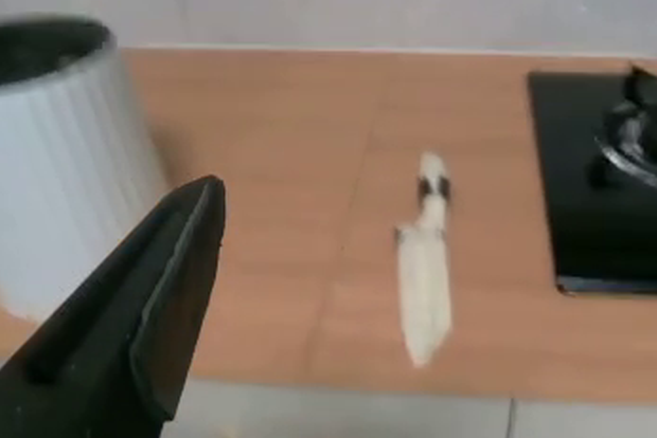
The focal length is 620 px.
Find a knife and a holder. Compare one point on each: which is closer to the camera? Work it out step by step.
Knife: pixel (425, 262), depth ≈ 51.8 cm
Holder: pixel (31, 150), depth ≈ 39.7 cm
Compare the depths: 39.7 < 51.8
Closer: holder
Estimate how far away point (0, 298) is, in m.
0.472
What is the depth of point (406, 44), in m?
0.897
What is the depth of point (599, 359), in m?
0.454
